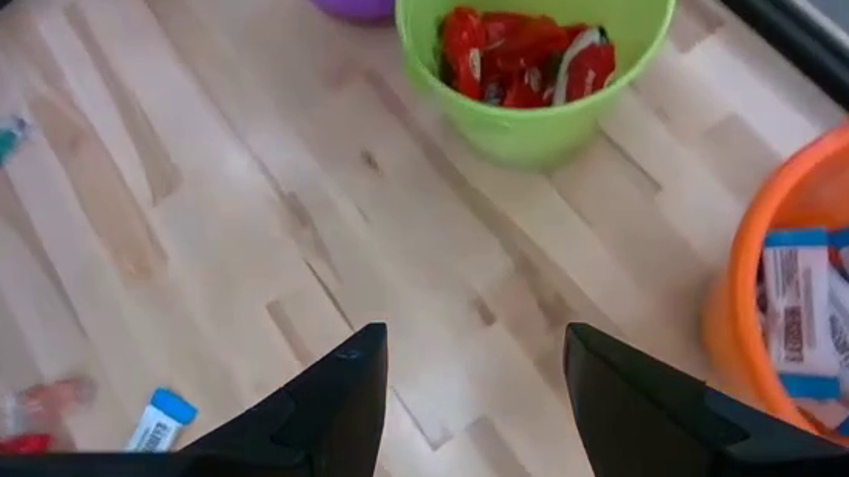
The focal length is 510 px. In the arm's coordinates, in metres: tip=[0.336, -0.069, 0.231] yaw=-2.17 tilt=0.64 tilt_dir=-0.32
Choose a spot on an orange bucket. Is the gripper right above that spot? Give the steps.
Orange bucket: at (753, 254)
Going straight down, the gripper lands at: (528, 382)
Offset right in the image ≈ 0.097 m
Offset up in the image ≈ 0.046 m
Image right, in the arm's axes = (cos(yaw), sin(yaw)) = (cos(-2.17), sin(-2.17)) = (-0.564, -0.826)
Image up, in the arm's axes = (-sin(yaw), cos(yaw)) = (0.826, -0.564)
Move = offset right × image right + offset up × image up = 0.097 × (-0.564, -0.826) + 0.046 × (0.826, -0.564) = (-0.017, -0.106) m
New position = tip + move = (0.336, -0.069) + (-0.017, -0.106) = (0.319, -0.175) m
Distance to move = √((-0.017)² + (-0.106)²) = 0.107 m
Lined up (within 0.02 m)? 0.107 ≥ 0.02, so no
